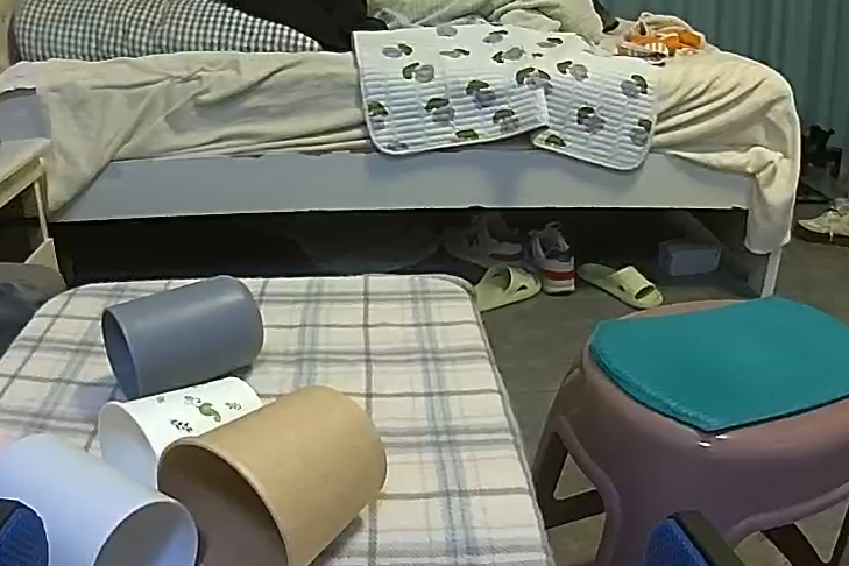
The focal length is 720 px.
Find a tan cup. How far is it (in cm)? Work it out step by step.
Position in the image: (281, 478)
Edges: (244, 417), (318, 555)
Size in the image = √((318 − 244)² + (555 − 417)²) = 157 px
Real size ≈ 7.2 cm
Distance = focal length × real size / size in the image = 720 × 7.2 / 157 = 33.0 cm
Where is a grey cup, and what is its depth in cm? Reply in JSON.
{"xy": [184, 335], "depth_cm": 47.6}
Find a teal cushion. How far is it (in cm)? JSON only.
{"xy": [772, 356], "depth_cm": 59.1}
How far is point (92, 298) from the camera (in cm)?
64.6
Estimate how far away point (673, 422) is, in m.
0.53
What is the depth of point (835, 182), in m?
2.54
